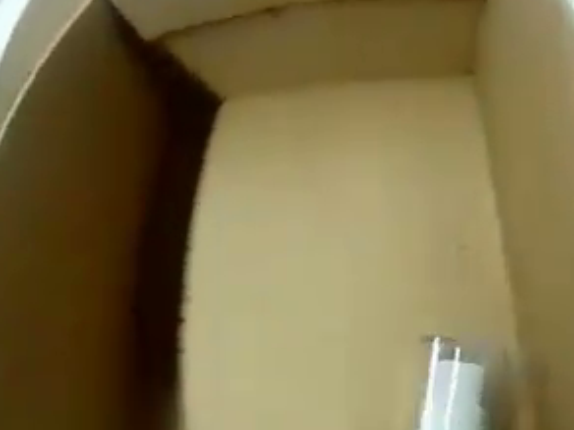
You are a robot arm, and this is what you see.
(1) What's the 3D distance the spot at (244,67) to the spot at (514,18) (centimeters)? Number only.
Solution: 11.8
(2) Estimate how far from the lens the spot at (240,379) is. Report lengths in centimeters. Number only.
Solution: 13.6
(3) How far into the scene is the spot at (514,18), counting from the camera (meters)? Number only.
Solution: 0.112
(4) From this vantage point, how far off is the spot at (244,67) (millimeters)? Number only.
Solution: 188
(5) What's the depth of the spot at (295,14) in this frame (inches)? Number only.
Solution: 6.4
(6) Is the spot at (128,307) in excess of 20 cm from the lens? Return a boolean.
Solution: False
